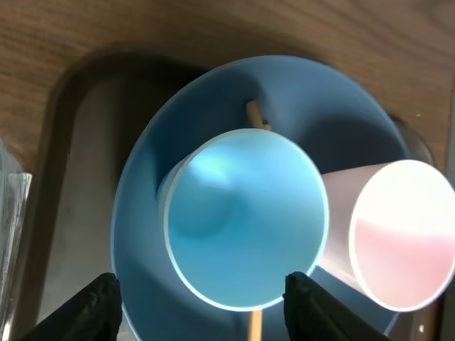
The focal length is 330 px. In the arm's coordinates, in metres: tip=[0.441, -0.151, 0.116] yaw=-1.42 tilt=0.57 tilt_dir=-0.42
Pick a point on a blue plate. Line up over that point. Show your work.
Blue plate: pixel (139, 219)
Going straight down, the gripper lands at: (166, 258)
Error right in the picture ≈ -0.002 m
Error up in the picture ≈ 0.008 m
Picture right, in the arm's axes = (cos(yaw), sin(yaw)) = (cos(-1.42), sin(-1.42)) = (0.150, -0.989)
Picture up, in the arm's axes = (-sin(yaw), cos(yaw)) = (0.989, 0.150)
Move = error right × picture right + error up × picture up = -0.002 × (0.150, -0.989) + 0.008 × (0.989, 0.150) = (0.008, 0.003) m
Goal = tip + move = (0.441, -0.151) + (0.008, 0.003) = (0.449, -0.148) m
Length of the move = √(0.008² + 0.003²) = 0.009 m
Lined up before moving (within 0.02 m)? 0.009 < 0.02, so yes
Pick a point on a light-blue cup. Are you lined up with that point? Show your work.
Light-blue cup: pixel (242, 214)
Going straight down, the gripper lands at: (166, 258)
Error right in the picture ≈ 0.064 m
Error up in the picture ≈ 0.010 m
Picture right, in the arm's axes = (cos(yaw), sin(yaw)) = (cos(-1.42), sin(-1.42)) = (0.150, -0.989)
Picture up, in the arm's axes = (-sin(yaw), cos(yaw)) = (0.989, 0.150)
Move = error right × picture right + error up × picture up = 0.064 × (0.150, -0.989) + 0.010 × (0.989, 0.150) = (0.019, -0.062) m
Goal = tip + move = (0.441, -0.151) + (0.019, -0.062) = (0.460, -0.213) m
Length of the move = √(0.019² + (-0.062)²) = 0.065 m
Lined up (within 0.02 m)? 0.065 ≥ 0.02, so no
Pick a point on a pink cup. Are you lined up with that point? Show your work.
Pink cup: pixel (401, 234)
Going straight down, the gripper lands at: (166, 258)
Error right in the picture ≈ 0.136 m
Error up in the picture ≈ 0.003 m
Picture right, in the arm's axes = (cos(yaw), sin(yaw)) = (cos(-1.42), sin(-1.42)) = (0.150, -0.989)
Picture up, in the arm's axes = (-sin(yaw), cos(yaw)) = (0.989, 0.150)
Move = error right × picture right + error up × picture up = 0.136 × (0.150, -0.989) + 0.003 × (0.989, 0.150) = (0.023, -0.134) m
Goal = tip + move = (0.441, -0.151) + (0.023, -0.134) = (0.464, -0.285) m
Length of the move = √(0.023² + (-0.134)²) = 0.136 m
Lined up (within 0.02 m)? 0.136 ≥ 0.02, so no
